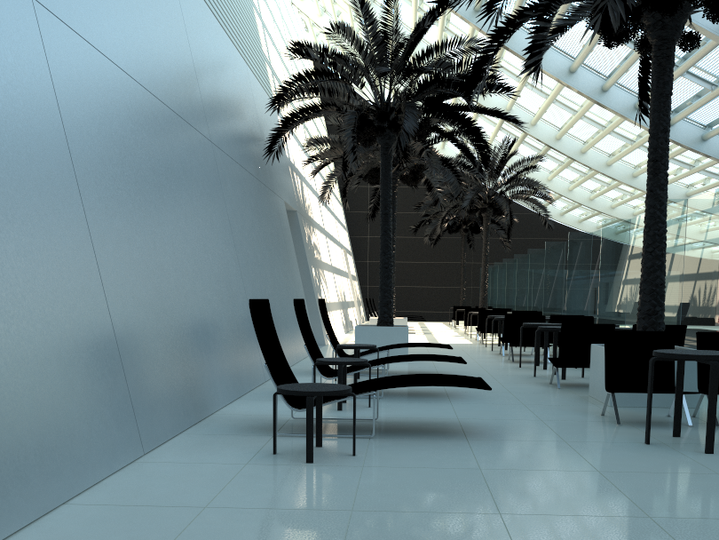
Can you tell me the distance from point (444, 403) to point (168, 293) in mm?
3313

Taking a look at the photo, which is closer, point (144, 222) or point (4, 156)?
point (4, 156)

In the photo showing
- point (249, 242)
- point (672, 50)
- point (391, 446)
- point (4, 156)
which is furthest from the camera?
point (249, 242)

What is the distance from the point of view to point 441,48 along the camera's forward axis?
14912 mm

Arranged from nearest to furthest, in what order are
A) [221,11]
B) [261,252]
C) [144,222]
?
[144,222]
[261,252]
[221,11]

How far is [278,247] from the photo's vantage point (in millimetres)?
14637

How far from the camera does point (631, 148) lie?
938 inches

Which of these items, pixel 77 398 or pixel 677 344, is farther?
pixel 677 344

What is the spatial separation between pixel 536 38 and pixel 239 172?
18.4ft

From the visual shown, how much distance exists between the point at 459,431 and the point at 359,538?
326cm

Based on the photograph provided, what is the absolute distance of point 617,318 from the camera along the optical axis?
14073 millimetres

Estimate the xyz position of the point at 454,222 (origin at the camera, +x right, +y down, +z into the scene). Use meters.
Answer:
(4.30, -2.10, 35.87)

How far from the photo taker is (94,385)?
5.07 m

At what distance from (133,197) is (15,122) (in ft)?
6.35

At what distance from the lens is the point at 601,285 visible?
46.3ft

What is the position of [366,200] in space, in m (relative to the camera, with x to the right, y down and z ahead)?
(0.34, -3.40, 39.79)

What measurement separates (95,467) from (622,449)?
3951 mm

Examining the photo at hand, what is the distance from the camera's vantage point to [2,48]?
5.06 metres

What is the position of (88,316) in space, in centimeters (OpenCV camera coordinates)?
(-182, 32, 526)

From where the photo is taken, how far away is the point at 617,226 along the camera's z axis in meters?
14.1

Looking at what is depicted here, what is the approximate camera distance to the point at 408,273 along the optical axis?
39515 mm

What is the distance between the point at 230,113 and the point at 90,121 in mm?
6594

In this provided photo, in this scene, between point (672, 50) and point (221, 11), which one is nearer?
point (672, 50)
